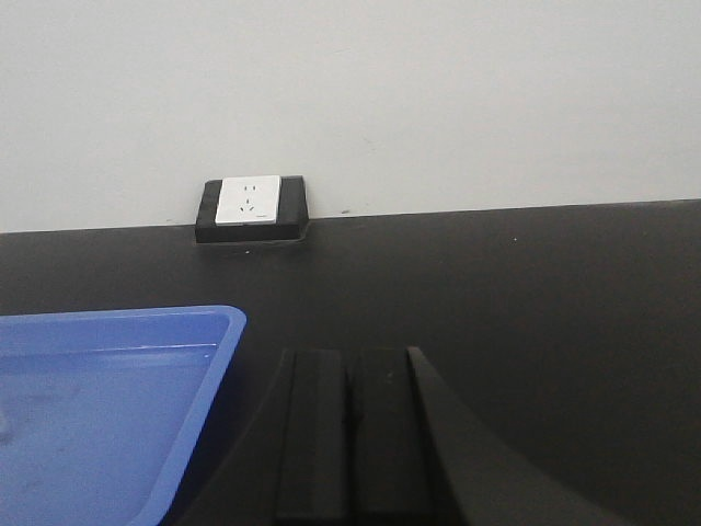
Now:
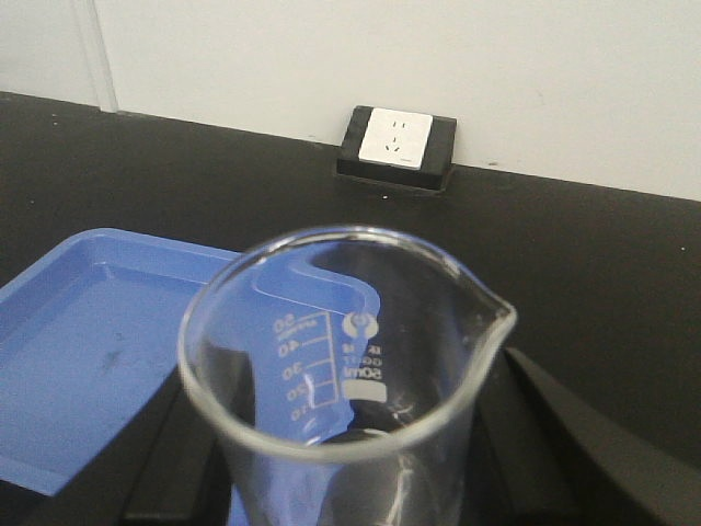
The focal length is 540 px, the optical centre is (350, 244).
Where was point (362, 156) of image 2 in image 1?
[218, 220]
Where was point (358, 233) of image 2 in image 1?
moved
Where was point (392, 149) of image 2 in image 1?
[247, 209]
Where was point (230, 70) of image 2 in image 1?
[73, 170]
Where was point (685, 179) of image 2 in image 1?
[507, 191]
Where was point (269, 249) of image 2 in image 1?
moved
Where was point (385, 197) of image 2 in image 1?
[247, 252]
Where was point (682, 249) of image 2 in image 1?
[515, 239]
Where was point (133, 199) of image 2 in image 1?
out of view
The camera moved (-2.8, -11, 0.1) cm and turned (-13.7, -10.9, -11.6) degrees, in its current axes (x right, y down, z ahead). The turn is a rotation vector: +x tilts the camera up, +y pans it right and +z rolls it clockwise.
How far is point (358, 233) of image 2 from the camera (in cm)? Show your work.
Match in image 1: it moved, so can't triangulate
Depth by eye ≈ 12.2 cm
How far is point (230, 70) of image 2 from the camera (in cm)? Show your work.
Match in image 1: (73, 170)
Lens distortion: small
Without the rotation = (73, 170) rotated by (13.7, 10.9, 11.6) degrees = (210, -3)
Disparity in y = -3 - 70 = -73 px
Pixels from centre = -3 - 244 = -247 px
Depth = (focal length * move down - pixels from centre * move ahead) / disparity = (540 * (-11) - (-247) * 0.1) / (-73) = (-5940 - (-24.7)) / (-73) = -5915.3 / (-73) = 81.0 cm
